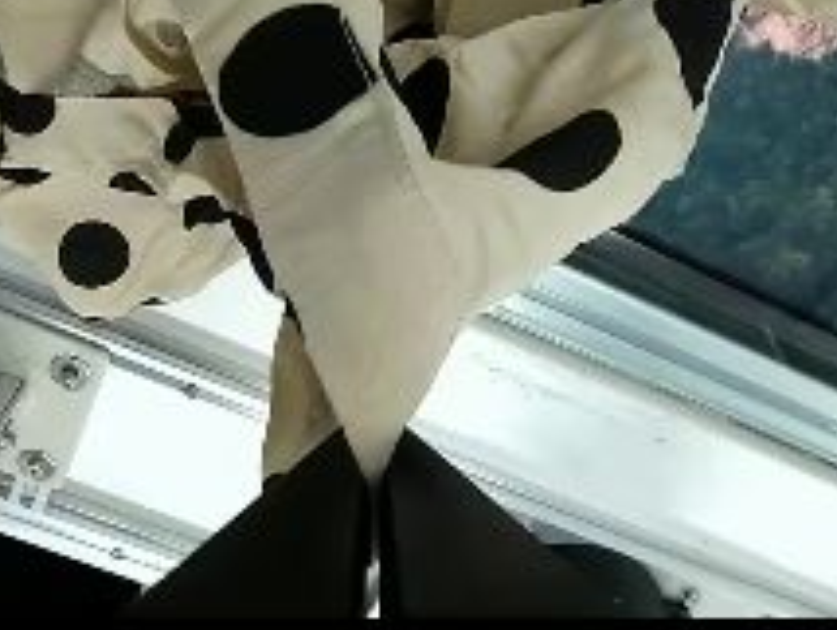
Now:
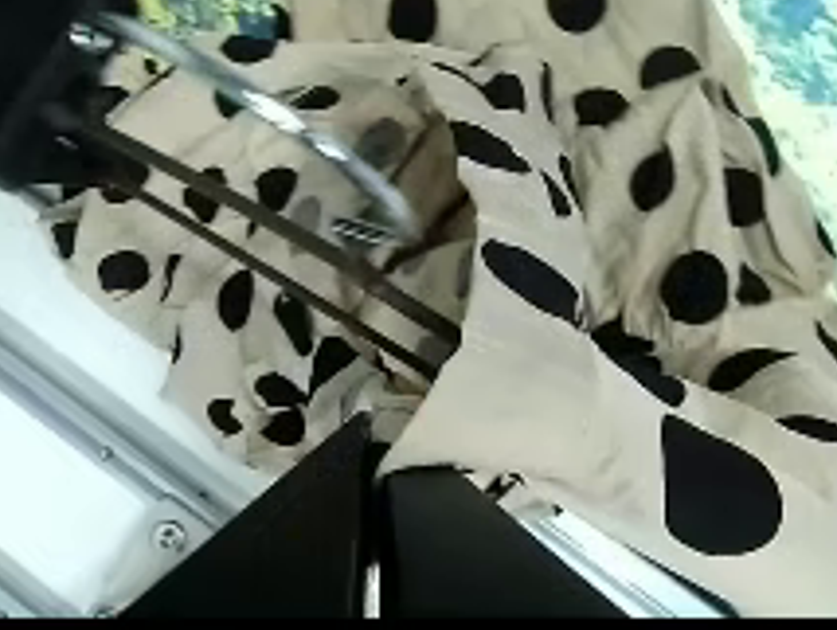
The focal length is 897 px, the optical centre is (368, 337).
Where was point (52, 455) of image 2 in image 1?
out of view
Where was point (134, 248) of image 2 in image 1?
out of view
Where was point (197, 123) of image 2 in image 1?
out of view
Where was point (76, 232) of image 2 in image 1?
out of view
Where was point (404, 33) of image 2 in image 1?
out of view
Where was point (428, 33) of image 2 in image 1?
out of view
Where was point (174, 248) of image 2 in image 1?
out of view
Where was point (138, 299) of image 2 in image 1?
out of view
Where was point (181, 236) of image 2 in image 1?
out of view
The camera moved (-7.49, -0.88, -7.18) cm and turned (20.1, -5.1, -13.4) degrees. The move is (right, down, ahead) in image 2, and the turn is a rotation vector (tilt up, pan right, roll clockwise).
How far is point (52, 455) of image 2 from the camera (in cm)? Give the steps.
Same point in image 1: out of view, so can't triangulate
Depth ≈ 52.7 cm
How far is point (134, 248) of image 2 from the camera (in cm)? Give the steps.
Same point in image 1: out of view, so can't triangulate
Depth ≈ 45.5 cm
